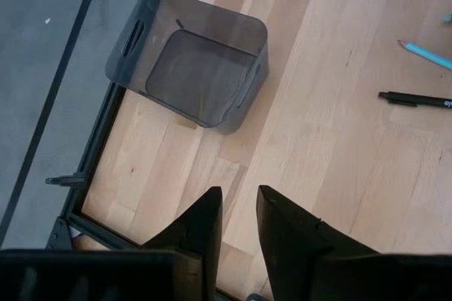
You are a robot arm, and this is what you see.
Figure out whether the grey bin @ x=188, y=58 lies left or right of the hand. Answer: left
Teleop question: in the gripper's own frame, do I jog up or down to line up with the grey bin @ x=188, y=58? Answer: up
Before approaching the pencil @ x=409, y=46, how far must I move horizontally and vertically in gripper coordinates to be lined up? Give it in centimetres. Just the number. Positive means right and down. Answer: +22.3, -6.6
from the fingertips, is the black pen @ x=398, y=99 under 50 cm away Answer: yep
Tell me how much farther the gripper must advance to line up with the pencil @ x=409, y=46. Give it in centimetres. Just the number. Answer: 24.9
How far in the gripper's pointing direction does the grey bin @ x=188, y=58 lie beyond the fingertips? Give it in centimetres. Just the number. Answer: 34.5
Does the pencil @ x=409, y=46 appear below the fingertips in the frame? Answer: nope
